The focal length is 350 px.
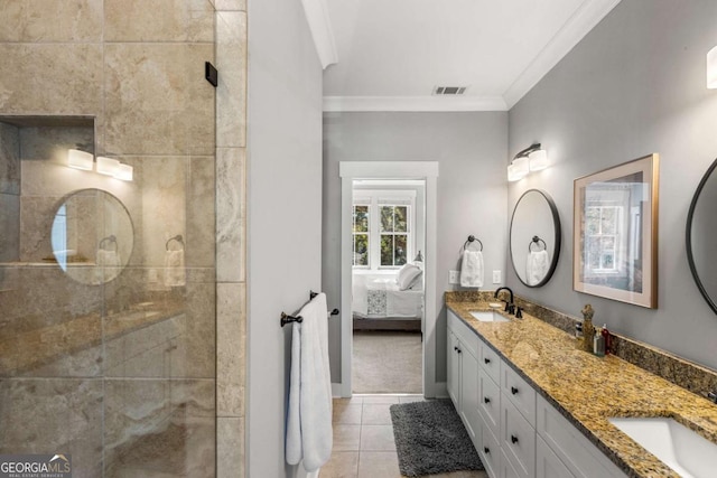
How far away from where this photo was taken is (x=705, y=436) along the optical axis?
1.02 meters

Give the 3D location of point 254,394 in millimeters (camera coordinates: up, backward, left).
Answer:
(-479, -1073, 319)

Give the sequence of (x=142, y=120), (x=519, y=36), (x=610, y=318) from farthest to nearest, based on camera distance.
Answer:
(x=519, y=36) > (x=610, y=318) > (x=142, y=120)

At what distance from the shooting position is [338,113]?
3.23 m

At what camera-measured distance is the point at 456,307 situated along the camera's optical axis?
9.86 feet

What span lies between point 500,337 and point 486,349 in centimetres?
11

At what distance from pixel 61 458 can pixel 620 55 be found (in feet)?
8.48

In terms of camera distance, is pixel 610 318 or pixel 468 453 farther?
pixel 468 453

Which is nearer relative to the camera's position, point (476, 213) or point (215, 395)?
point (215, 395)

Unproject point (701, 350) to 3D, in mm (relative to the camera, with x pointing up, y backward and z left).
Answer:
(-415, -1293, -1272)

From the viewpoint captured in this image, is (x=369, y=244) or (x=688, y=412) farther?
(x=369, y=244)

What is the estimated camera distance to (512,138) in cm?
311

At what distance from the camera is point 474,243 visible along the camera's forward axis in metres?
3.22

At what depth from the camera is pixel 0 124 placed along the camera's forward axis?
2.26 feet

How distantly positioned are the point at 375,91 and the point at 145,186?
8.47 ft

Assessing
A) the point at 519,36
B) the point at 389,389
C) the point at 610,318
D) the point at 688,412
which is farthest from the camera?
the point at 389,389

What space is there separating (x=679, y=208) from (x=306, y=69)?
1814 mm

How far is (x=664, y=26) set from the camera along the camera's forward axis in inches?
58.1

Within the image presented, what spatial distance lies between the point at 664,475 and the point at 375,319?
4358 millimetres

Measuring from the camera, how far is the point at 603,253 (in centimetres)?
187

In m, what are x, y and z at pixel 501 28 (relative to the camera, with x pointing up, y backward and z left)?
(1.29, -2.14, -0.88)

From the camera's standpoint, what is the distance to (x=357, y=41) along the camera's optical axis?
230 centimetres

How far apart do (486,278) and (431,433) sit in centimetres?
140
